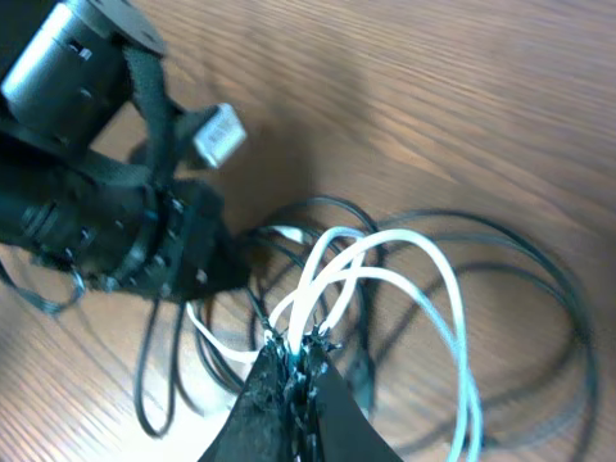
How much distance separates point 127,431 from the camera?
1.008ft

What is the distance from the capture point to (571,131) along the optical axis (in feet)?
1.105

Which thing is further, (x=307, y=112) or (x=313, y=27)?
(x=313, y=27)

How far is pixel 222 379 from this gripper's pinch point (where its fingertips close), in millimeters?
237

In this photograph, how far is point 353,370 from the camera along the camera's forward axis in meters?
0.300

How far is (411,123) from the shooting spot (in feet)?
1.180

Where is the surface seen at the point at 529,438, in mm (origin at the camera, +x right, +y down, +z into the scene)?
(140, 132, 272)

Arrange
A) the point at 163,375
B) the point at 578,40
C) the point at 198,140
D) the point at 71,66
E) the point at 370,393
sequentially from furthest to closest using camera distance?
the point at 578,40
the point at 163,375
the point at 370,393
the point at 198,140
the point at 71,66

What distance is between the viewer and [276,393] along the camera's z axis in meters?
0.075

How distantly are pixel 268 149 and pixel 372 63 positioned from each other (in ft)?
0.413

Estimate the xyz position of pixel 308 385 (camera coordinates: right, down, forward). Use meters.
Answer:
(0.000, 0.028, 0.077)

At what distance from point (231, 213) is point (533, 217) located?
23.6 centimetres

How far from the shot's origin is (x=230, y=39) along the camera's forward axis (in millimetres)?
424

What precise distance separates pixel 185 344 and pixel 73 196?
17.6cm

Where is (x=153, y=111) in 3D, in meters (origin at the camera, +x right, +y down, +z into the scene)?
(-0.062, -0.048, 0.164)

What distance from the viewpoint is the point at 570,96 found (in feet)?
1.138

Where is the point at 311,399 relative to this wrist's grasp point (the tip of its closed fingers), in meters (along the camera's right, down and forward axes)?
(0.007, -0.005, -0.023)

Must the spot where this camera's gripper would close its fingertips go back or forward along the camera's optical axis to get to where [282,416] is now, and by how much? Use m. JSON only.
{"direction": "back", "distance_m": 0.027}

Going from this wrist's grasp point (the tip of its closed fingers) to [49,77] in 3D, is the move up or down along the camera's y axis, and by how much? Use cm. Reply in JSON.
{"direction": "up", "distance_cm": 8.8}

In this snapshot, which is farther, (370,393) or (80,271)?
(370,393)

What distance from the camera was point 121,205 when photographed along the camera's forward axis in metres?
0.198

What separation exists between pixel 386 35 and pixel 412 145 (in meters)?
0.121

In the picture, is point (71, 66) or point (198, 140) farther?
point (198, 140)

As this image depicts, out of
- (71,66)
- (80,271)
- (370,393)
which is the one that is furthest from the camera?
(370,393)

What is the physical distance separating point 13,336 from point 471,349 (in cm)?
37.5

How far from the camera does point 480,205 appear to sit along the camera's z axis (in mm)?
327

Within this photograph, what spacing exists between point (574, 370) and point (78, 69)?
32.6cm
